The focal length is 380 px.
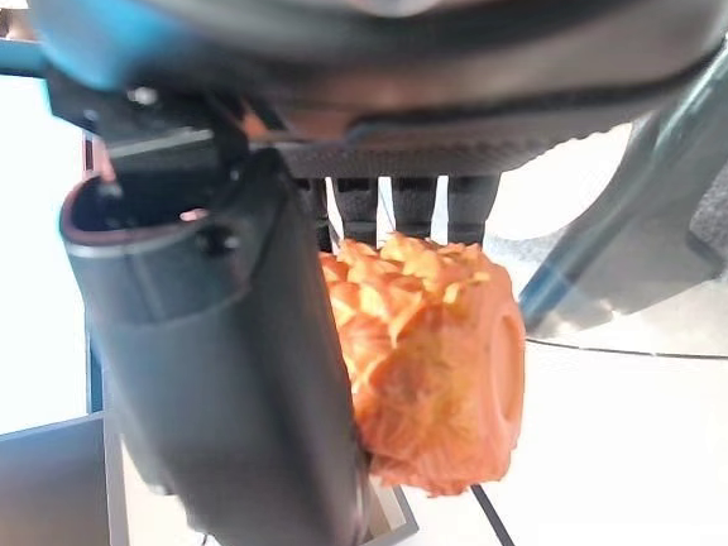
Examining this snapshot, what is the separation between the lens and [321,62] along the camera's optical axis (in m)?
0.04

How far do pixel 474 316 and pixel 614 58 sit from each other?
6.5cm

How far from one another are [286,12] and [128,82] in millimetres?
21

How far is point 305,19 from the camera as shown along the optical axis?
41mm

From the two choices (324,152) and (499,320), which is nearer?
(324,152)

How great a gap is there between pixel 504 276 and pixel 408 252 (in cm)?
3.0

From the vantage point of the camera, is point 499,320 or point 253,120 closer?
point 253,120

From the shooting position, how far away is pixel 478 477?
9.7 cm

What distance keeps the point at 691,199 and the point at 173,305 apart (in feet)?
1.00

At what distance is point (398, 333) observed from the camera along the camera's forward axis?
9.5 cm

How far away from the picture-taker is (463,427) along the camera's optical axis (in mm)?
91

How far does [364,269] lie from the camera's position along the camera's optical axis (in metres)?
0.11

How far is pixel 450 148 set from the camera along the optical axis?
72mm

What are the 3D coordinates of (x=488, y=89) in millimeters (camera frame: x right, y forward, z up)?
(16, 49, 24)

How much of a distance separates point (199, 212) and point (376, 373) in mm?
57

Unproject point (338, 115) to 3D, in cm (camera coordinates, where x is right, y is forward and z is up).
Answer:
(-0.4, 5.2, 2.1)

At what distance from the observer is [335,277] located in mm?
115

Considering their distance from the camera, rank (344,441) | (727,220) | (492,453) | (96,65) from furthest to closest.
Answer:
1. (727,220)
2. (492,453)
3. (344,441)
4. (96,65)

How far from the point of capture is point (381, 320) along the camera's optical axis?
0.10 metres

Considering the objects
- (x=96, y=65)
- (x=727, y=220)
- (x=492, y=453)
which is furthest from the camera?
(x=727, y=220)

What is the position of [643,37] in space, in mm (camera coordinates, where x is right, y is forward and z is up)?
(33, 44, 28)

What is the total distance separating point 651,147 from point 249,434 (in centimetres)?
29.8
